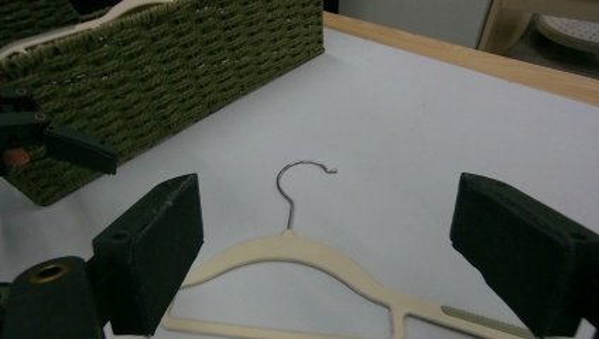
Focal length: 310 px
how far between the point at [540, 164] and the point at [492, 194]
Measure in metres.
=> roughly 0.224 metres
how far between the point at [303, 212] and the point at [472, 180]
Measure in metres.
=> roughly 0.163 metres
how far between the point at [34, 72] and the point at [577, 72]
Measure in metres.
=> roughly 1.812 metres
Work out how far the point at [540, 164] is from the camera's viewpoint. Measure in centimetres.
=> Roughly 25.0 centimetres.
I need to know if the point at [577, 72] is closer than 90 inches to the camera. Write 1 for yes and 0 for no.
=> 1
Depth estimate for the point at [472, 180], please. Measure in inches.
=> 3.5 inches from the camera.
